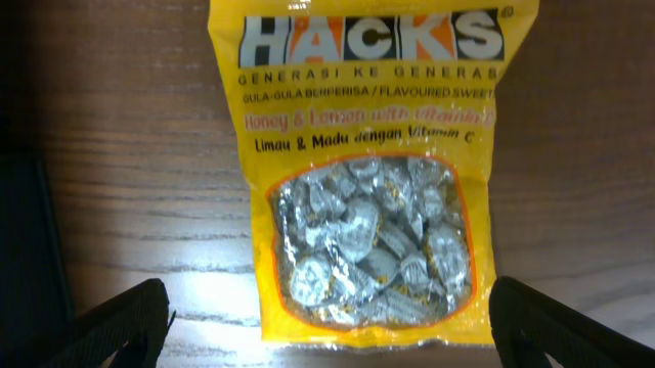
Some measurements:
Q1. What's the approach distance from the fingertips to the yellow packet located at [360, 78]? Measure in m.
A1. 0.047 m

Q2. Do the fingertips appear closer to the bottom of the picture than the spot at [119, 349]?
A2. No

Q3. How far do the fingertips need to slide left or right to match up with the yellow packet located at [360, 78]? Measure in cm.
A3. Right by 1.2 cm

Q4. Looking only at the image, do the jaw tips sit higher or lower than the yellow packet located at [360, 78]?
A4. Lower

